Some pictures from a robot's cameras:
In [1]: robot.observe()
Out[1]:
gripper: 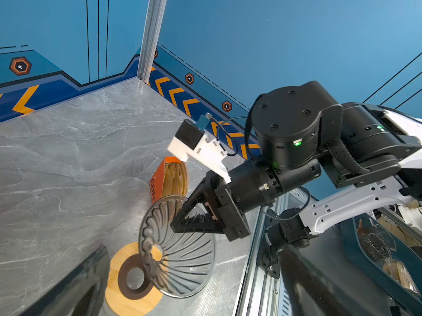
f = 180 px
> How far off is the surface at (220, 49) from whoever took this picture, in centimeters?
Looks like 65.7 cm.
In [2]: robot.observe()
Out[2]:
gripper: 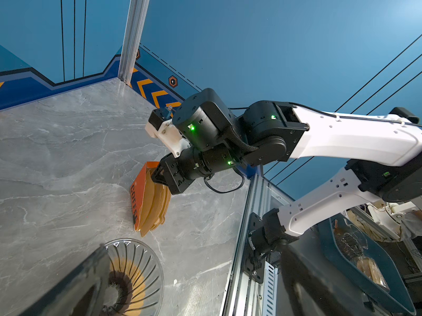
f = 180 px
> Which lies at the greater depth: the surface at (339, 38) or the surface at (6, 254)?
Probably the surface at (339, 38).
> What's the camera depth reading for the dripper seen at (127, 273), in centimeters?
27.7 cm, roughly.
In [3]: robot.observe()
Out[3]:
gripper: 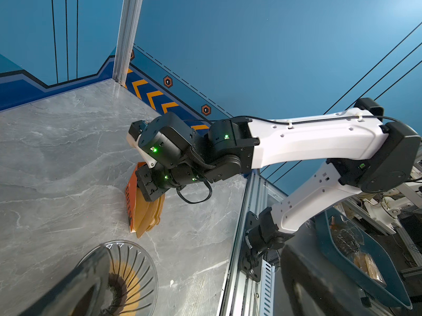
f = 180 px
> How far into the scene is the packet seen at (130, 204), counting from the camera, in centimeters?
Around 41.9 cm.
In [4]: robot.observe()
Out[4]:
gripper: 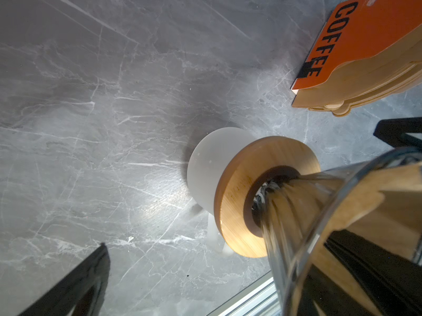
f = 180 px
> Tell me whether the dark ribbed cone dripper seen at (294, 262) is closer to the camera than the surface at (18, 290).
yes
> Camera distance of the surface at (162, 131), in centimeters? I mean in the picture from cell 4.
The surface at (162, 131) sits about 19.6 cm away.
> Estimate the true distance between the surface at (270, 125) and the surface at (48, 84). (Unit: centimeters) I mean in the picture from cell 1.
About 63.3 cm.
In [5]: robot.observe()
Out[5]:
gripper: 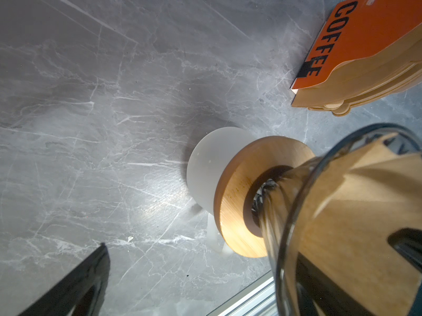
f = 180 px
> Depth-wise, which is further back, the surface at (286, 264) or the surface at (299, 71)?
It would be the surface at (299, 71).
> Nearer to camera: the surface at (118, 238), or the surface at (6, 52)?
Looks like the surface at (6, 52).
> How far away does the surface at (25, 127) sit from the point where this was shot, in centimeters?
Around 14.6 cm.
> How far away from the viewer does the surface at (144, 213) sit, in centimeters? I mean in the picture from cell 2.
The camera is 40.3 cm from the surface at (144, 213).
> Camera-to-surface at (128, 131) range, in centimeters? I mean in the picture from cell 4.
That's 18.1 cm.
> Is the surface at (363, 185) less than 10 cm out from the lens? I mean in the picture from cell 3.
no
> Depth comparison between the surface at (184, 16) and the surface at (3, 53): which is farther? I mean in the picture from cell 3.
The surface at (184, 16) lies farther out.
